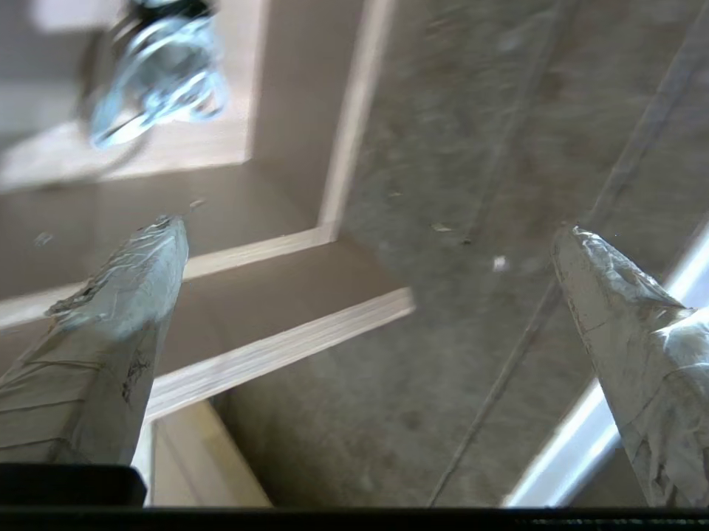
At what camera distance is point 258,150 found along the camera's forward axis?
0.431 metres

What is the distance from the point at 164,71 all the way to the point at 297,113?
0.103m

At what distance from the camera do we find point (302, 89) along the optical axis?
14.48 inches

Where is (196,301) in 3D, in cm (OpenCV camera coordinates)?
(-10.7, 2.4, 31.6)

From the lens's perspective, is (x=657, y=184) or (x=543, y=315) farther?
(x=543, y=315)

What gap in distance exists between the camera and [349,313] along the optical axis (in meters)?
0.347

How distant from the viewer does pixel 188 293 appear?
319 mm

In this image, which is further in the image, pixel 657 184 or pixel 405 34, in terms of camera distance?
pixel 405 34

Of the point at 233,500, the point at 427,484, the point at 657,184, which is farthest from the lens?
the point at 233,500

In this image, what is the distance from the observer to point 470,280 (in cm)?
42.9

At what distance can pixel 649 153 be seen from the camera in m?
0.299

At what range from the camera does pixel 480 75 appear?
1.230ft

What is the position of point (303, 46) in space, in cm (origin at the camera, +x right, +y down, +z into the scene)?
(-3.8, -16.6, 35.5)

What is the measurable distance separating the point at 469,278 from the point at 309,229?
0.151 m

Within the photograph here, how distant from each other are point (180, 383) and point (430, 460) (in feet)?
1.147

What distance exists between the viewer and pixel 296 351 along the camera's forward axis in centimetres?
32.7

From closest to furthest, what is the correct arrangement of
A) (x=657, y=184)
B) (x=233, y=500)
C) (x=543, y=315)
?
(x=657, y=184)
(x=543, y=315)
(x=233, y=500)

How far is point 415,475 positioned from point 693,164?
428 mm

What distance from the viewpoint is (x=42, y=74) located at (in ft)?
1.015

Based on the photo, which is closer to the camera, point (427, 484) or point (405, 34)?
point (405, 34)

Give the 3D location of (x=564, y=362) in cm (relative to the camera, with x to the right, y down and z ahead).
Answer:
(16.5, 7.6, 37.8)

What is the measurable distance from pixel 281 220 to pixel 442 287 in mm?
168

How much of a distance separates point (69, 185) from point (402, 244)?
300mm
